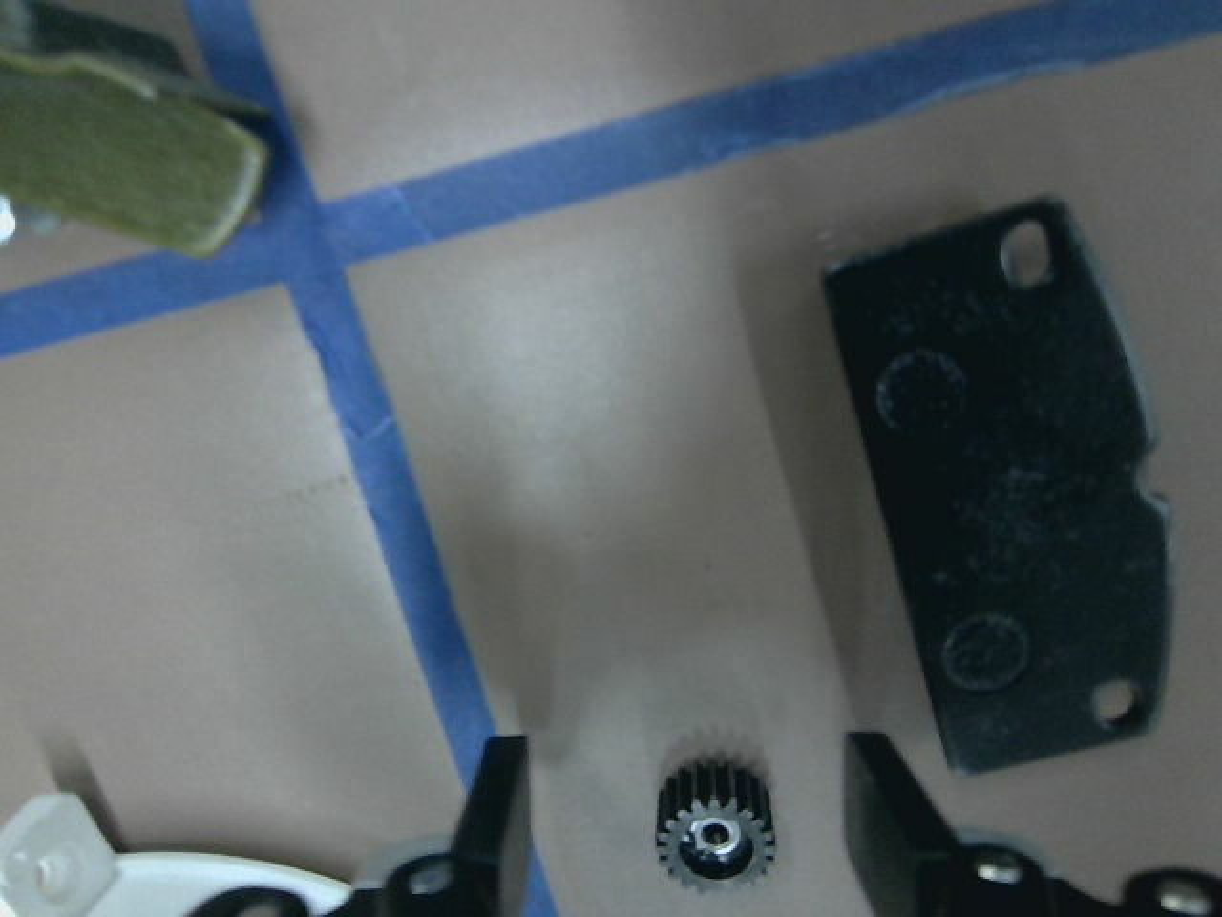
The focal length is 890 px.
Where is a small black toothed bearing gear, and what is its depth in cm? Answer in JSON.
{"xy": [715, 810], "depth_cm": 15.8}
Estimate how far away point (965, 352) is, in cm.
13.0
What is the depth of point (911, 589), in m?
0.141
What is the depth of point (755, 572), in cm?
15.4
